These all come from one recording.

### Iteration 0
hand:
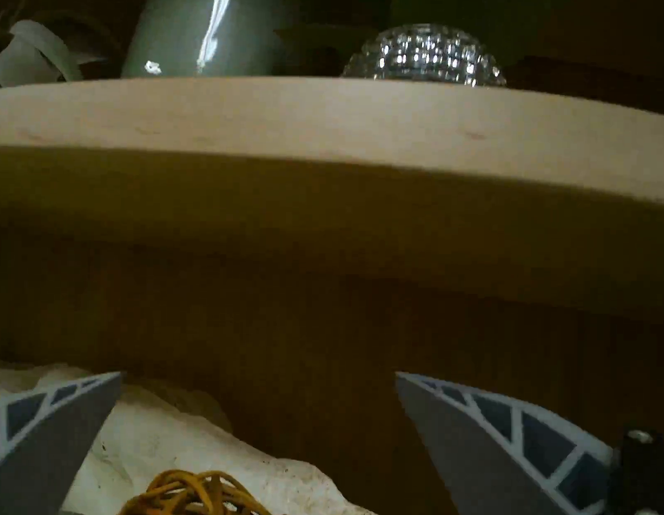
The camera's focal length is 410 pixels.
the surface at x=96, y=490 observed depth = 9.1in

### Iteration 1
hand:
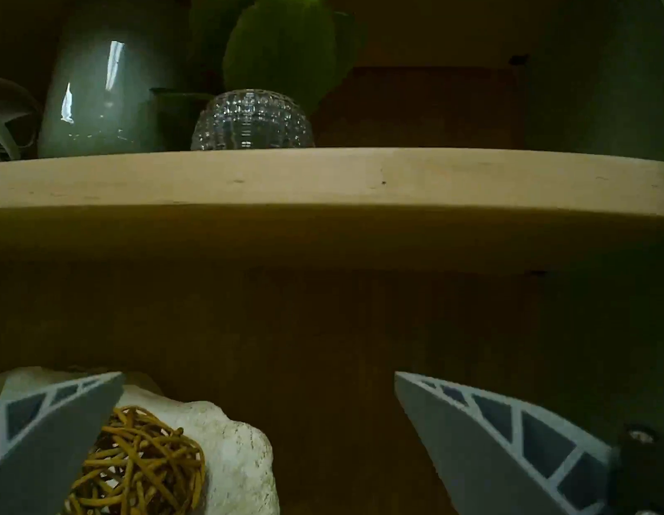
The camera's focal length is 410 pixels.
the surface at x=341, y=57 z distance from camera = 11.3in
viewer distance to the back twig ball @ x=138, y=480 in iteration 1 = 7.0in
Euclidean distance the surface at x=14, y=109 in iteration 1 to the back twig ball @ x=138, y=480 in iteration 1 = 15.0in
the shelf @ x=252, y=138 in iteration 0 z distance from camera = 5.0in
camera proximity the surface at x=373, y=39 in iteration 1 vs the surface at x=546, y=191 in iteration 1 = The surface at x=546, y=191 in iteration 1
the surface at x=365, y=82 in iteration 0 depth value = 5.0in
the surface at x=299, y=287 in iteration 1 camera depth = 18.3in
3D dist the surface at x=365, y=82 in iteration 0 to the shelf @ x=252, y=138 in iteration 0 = 1.6in
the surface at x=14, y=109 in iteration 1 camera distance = 13.3in
